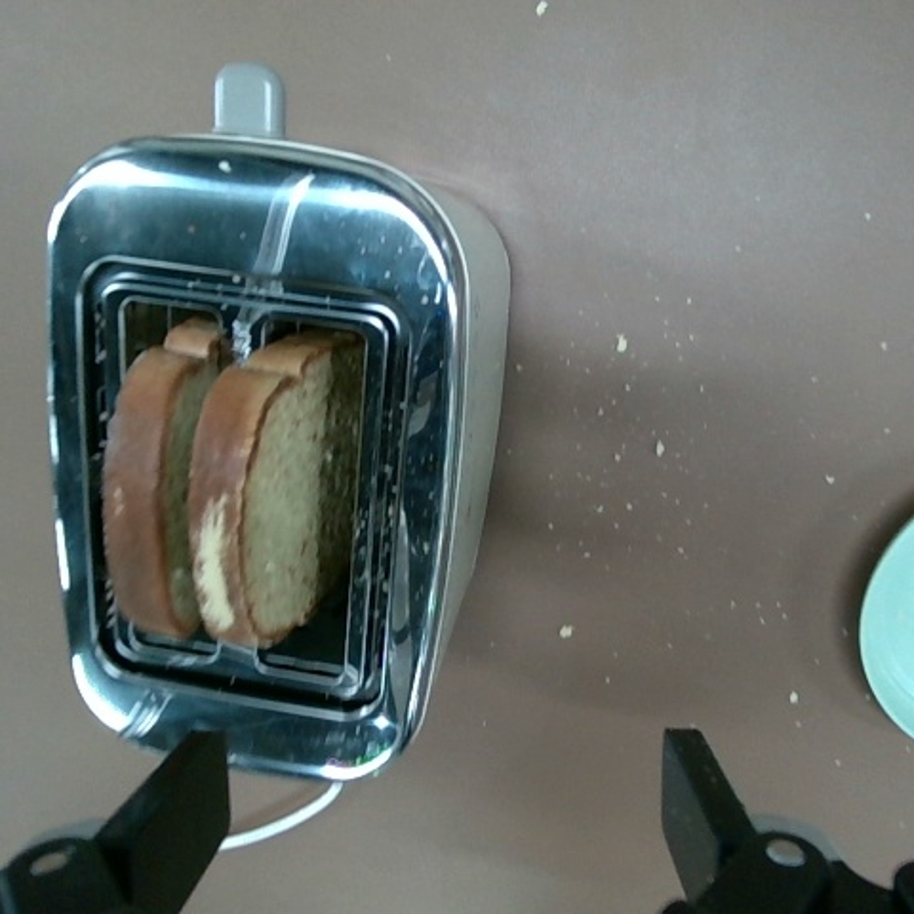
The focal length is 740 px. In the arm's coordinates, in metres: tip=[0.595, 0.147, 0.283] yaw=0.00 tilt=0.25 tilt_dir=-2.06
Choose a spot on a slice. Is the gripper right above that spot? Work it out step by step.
Slice: at (278, 437)
Where the gripper would land: (533, 422)
Offset right in the image ≈ -0.068 m
Offset up in the image ≈ 0.048 m (measured parallel to the ground, though from here the point appears below the landing spot)
Image right, in the arm's axes = (cos(yaw), sin(yaw)) = (cos(0.00), sin(0.00)) = (1.000, 0.000)
Image up, in the arm's axes = (-sin(yaw), cos(yaw)) = (0.000, 1.000)
Move = offset right × image right + offset up × image up = -0.068 × (1.000, 0.000) + 0.048 × (0.000, 1.000) = (-0.068, 0.048) m
Target = tip + move = (0.595, 0.147) + (-0.068, 0.048) = (0.527, 0.195) m
Distance to move = √((-0.068)² + 0.048²) = 0.083 m
Lined up (within 0.02 m)? 0.083 ≥ 0.02, so no
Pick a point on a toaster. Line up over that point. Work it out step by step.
Toaster: at (248, 229)
Where the gripper would land: (533, 422)
Offset right in the image ≈ -0.080 m
Offset up in the image ≈ 0.111 m
Image right, in the arm's axes = (cos(yaw), sin(yaw)) = (cos(0.00), sin(0.00)) = (1.000, 0.000)
Image up, in the arm's axes = (-sin(yaw), cos(yaw)) = (0.000, 1.000)
Move = offset right × image right + offset up × image up = -0.080 × (1.000, 0.000) + 0.111 × (0.000, 1.000) = (-0.080, 0.111) m
Target = tip + move = (0.595, 0.147) + (-0.080, 0.111) = (0.515, 0.258) m
Distance to move = √((-0.080)² + 0.111²) = 0.137 m
Lined up before moving (within 0.02 m)? 0.137 ≥ 0.02, so no
